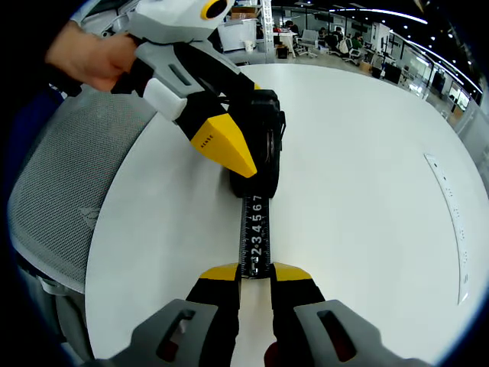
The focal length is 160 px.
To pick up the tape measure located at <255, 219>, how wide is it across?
approx. 2.2 centimeters
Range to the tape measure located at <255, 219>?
approx. 13.0 centimeters
